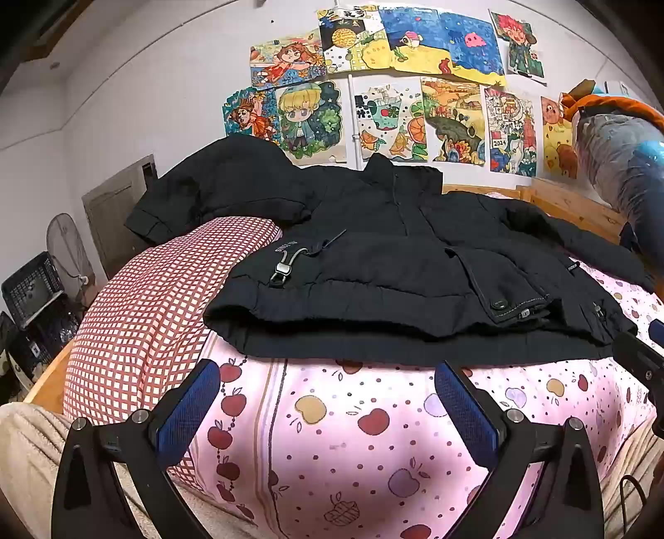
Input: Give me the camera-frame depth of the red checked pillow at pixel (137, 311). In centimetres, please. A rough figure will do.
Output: It's 22 centimetres away.
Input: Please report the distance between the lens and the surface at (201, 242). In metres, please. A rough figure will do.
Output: Depth: 0.33 metres.
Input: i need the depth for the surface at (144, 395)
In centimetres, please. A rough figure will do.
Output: Its depth is about 16 centimetres.
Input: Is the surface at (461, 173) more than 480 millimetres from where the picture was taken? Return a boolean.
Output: true
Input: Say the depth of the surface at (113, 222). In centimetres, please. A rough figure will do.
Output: Maybe 119 centimetres.
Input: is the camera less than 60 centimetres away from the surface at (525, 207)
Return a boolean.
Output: true
